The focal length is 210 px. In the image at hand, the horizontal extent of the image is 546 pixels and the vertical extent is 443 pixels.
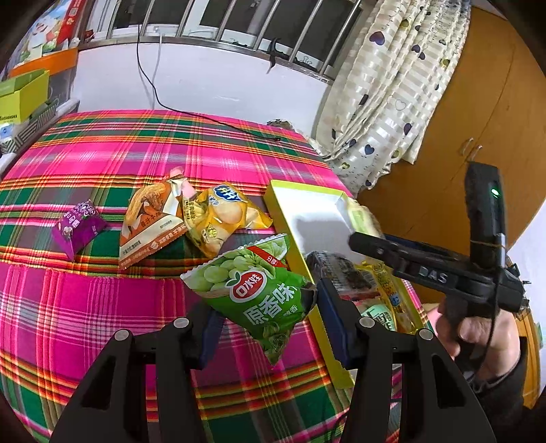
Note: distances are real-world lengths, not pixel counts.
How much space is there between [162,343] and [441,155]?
1084 millimetres

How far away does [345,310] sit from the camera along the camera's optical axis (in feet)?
0.281

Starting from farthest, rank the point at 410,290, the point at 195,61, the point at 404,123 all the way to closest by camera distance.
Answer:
the point at 404,123, the point at 195,61, the point at 410,290

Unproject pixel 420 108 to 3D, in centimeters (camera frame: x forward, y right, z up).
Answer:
(64.8, 67.2, 54.1)

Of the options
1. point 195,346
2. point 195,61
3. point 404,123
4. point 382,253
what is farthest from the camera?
point 404,123

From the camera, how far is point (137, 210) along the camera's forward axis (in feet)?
0.540

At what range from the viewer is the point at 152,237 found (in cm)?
16.4

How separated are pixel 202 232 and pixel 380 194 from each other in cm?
106.5

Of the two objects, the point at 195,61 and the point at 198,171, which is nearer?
the point at 198,171

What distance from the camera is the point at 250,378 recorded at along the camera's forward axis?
0.486ft

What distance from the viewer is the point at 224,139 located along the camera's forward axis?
425 mm

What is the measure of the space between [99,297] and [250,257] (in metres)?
0.161

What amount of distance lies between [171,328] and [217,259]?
0.131ft

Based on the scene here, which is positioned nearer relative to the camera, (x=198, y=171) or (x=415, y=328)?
(x=415, y=328)

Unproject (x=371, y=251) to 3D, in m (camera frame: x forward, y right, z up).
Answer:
(0.173, 0.089, -0.020)

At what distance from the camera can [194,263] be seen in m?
0.207

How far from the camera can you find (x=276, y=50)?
585 mm

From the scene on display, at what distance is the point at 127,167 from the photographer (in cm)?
26.0

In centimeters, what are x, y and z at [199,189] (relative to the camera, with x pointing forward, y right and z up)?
(28.5, -10.4, 5.6)

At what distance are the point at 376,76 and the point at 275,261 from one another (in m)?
0.869

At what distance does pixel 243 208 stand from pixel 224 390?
17.3cm

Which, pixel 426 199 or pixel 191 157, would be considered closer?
pixel 191 157

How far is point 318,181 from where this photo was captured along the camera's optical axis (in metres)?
0.434
